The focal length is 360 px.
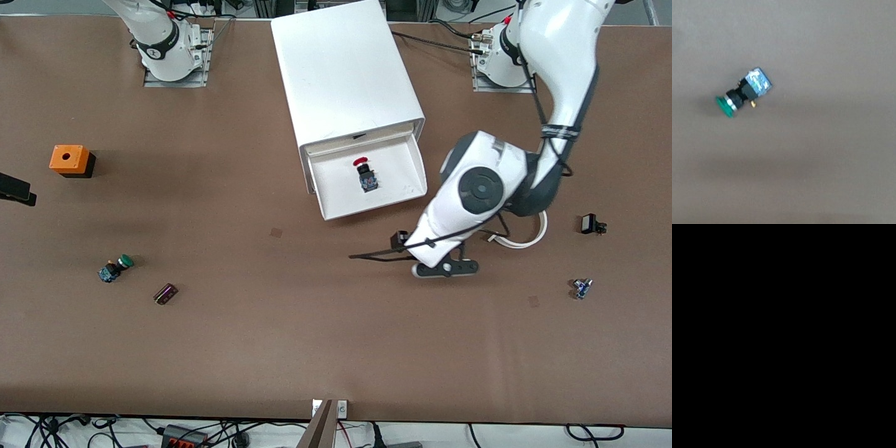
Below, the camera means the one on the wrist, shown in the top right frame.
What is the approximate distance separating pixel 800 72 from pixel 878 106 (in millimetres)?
127

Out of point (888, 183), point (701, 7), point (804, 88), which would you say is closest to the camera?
point (701, 7)

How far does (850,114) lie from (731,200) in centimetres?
22.6

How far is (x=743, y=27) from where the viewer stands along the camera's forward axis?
0.51m

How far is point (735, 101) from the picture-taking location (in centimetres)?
49.9

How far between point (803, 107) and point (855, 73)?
0.09m

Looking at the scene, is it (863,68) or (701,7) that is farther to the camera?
(863,68)

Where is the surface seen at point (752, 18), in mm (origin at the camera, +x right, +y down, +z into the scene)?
(-46, -131, 510)

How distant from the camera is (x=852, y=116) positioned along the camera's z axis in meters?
0.55

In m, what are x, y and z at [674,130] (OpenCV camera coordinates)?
(-0.166, 0.028, 0.522)

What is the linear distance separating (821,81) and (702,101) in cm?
17.6

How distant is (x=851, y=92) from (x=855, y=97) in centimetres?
1.1

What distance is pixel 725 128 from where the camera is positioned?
53.0 cm

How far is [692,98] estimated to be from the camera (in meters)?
0.52

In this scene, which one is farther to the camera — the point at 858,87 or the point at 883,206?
the point at 883,206

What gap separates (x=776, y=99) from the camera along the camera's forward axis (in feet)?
1.75

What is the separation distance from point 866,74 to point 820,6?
11.9 cm

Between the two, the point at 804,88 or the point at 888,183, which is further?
the point at 888,183

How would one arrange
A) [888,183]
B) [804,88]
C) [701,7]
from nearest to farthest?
[701,7]
[804,88]
[888,183]

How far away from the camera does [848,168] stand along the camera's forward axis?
56.2cm

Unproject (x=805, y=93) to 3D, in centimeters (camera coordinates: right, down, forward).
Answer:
(3.0, -2.7, 53.6)

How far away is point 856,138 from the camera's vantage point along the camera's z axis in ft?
1.82

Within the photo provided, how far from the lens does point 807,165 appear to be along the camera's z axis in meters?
0.56
